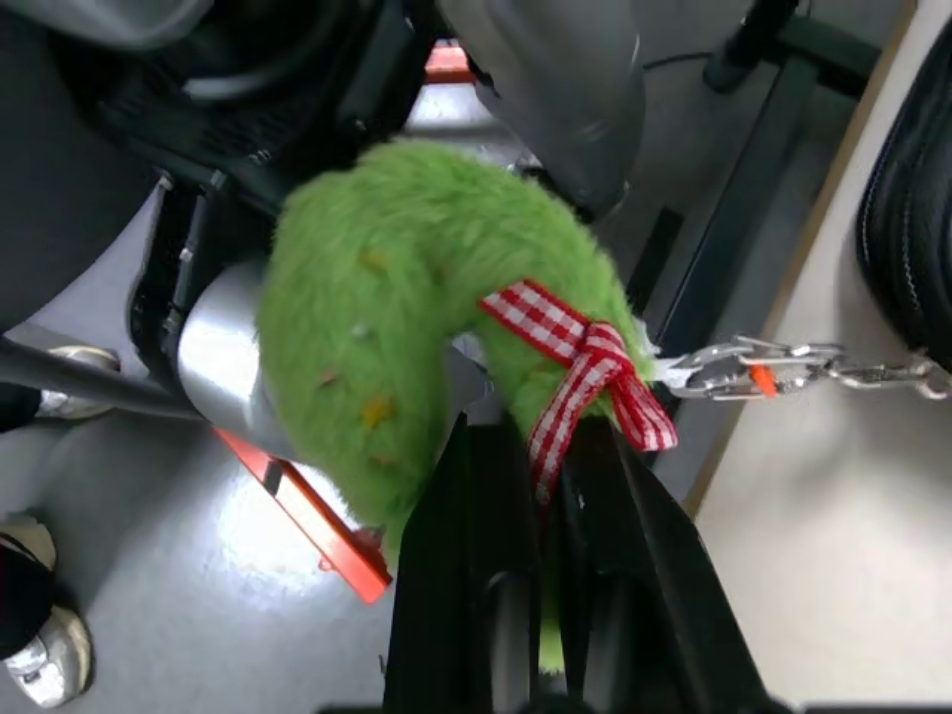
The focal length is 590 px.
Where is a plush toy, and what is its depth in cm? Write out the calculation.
Position in the image: (394, 246)
Edge pixels: (283, 423), (571, 214)
Apparent span = √((571 - 283)² + (423 - 214)²) = 356 px
Real span ≈ 5.7 cm
Depth = focal length · real span / apparent span = 590 · 5.7 / 356 = 9.4 cm
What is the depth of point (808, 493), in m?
0.16
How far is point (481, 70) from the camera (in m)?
0.35
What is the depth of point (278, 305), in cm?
8.9
